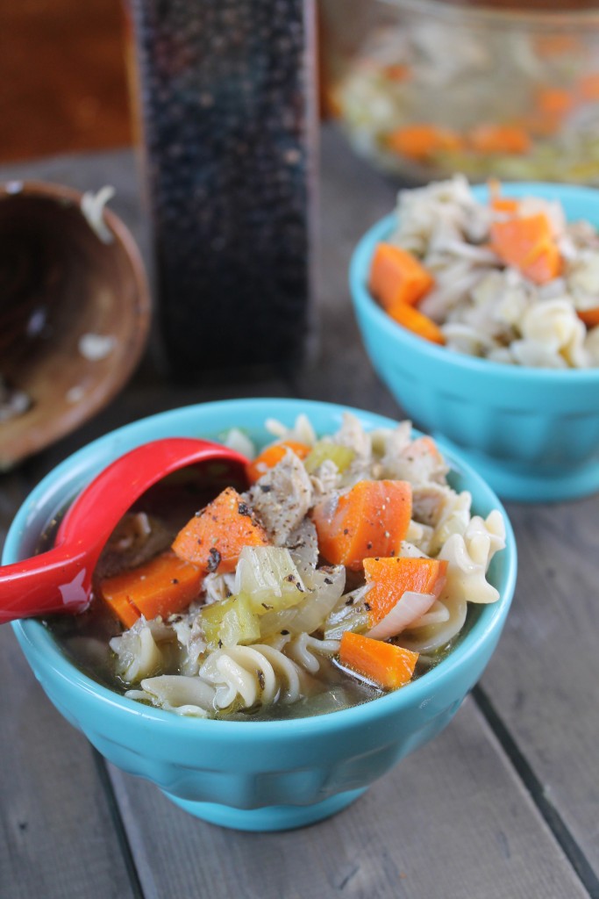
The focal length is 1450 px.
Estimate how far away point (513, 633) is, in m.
0.442
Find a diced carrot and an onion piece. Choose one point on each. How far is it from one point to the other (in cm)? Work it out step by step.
Diced carrot: pixel (152, 589), depth ≈ 37.4 cm
Onion piece: pixel (402, 614), depth ≈ 35.8 cm
Difference across the image ≈ 6.4 cm
Depth difference = 37.4 - 35.8 = 1.6 cm
Total distance = √(difference across the image² + depth difference²) = √(6.4² + 1.6²) = 6.6 cm
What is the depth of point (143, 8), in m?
0.478
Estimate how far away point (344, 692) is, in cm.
35.5
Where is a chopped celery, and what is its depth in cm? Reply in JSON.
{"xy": [268, 578], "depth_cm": 35.6}
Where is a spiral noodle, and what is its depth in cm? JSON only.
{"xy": [252, 676], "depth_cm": 34.9}
